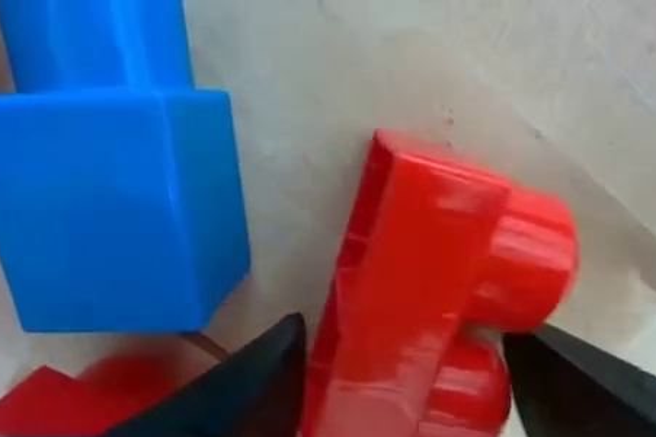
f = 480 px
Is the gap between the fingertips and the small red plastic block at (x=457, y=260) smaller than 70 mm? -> yes
